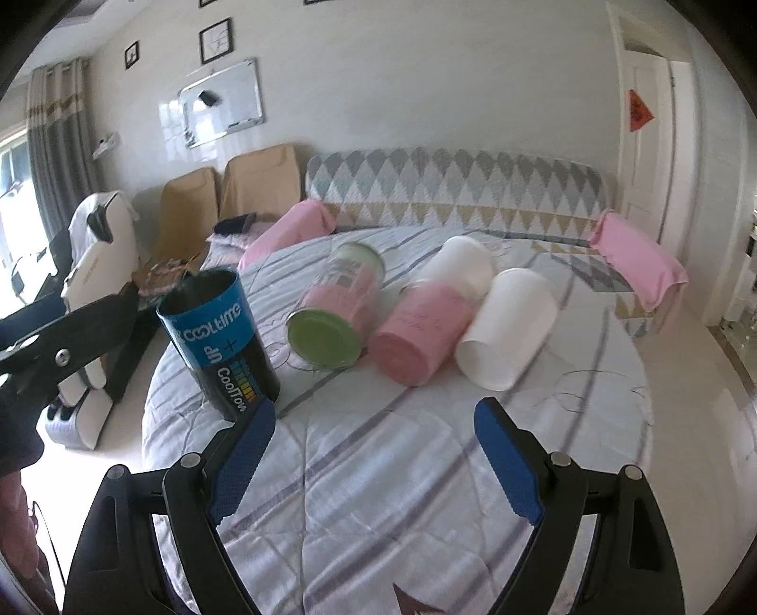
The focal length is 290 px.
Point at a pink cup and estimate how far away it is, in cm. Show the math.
Pixel: (432, 314)
Edge pixels: (388, 376), (452, 288)
Apparent size = √((452 - 388)² + (376 - 288)²) = 109 px
True size ≈ 8.8 cm
Distance = focal length · true size / apparent size = 290 · 8.8 / 109 = 23.4 cm
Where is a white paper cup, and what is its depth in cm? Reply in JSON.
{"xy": [516, 317], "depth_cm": 19.9}
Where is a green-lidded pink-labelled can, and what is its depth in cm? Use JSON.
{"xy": [330, 323], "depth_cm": 22.0}
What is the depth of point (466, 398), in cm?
21.1
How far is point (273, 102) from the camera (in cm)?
116.3
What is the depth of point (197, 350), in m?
0.161
